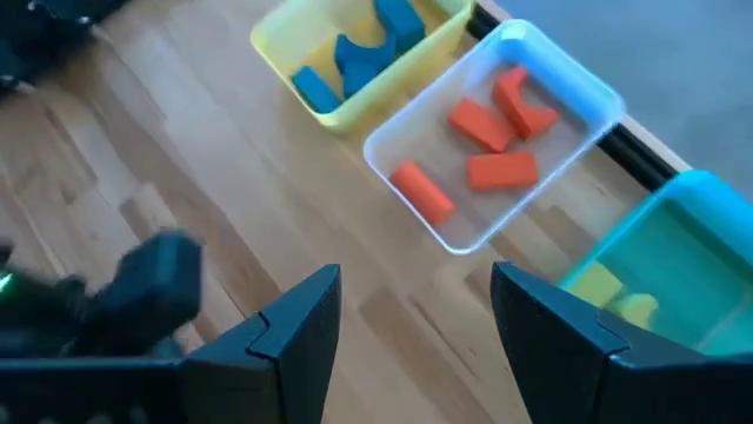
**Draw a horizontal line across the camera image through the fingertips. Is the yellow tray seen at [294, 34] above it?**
Yes

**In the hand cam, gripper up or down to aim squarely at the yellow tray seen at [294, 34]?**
Up

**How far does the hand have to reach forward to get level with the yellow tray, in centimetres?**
About 34.0 cm

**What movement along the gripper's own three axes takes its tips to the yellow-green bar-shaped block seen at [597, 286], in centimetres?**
Right: 16.3 cm, down: 10.8 cm, forward: 17.2 cm

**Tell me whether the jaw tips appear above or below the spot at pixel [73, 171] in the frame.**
Below

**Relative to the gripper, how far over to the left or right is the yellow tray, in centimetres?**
Left: 10.3 cm

